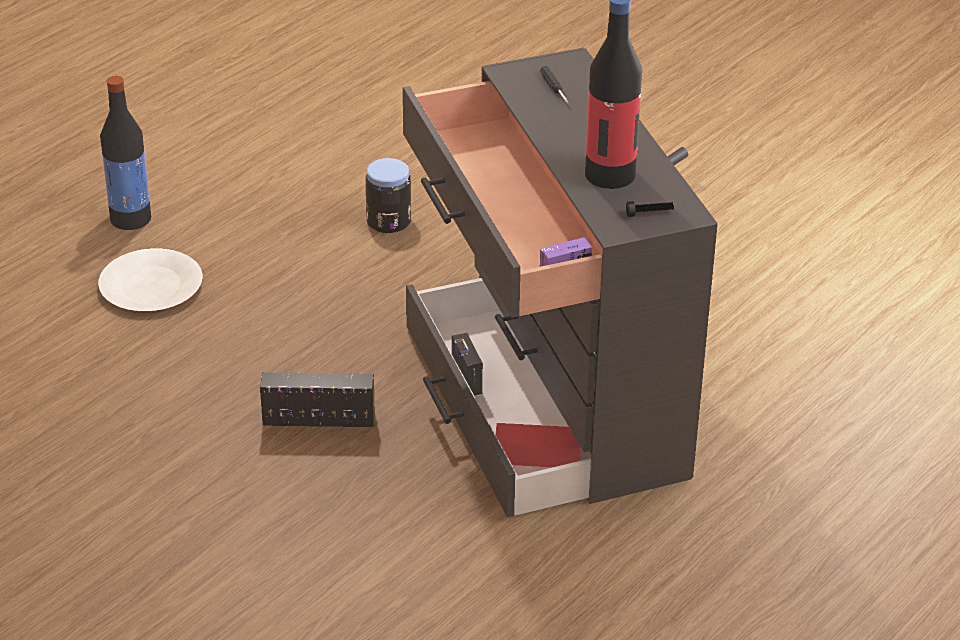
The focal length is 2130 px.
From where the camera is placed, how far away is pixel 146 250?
12.702 feet

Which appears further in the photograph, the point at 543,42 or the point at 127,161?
the point at 543,42

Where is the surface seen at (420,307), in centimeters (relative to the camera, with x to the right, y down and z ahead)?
(-10.1, -2.1, 361.2)

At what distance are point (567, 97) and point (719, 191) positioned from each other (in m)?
0.758

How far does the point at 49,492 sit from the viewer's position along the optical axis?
11.120 ft

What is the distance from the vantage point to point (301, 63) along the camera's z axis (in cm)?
440.6

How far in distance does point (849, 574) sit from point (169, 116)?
68.11 inches

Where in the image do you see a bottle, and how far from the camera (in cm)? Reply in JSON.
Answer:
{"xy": [124, 163], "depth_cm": 385.2}

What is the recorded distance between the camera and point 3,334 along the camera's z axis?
3.701 m

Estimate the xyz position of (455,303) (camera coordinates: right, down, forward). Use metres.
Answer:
(-0.043, -0.029, 3.710)

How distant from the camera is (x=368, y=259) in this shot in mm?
3880

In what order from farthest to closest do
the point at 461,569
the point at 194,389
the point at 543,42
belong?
the point at 543,42 → the point at 194,389 → the point at 461,569

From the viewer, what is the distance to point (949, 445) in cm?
349.6

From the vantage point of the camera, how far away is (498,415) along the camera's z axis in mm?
3533

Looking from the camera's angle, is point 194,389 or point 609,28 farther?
point 194,389

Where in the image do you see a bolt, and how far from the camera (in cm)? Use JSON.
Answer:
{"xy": [646, 207], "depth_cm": 312.1}

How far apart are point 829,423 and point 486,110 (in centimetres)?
76.8

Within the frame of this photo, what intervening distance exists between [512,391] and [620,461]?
1.004 feet

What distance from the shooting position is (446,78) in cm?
436.5
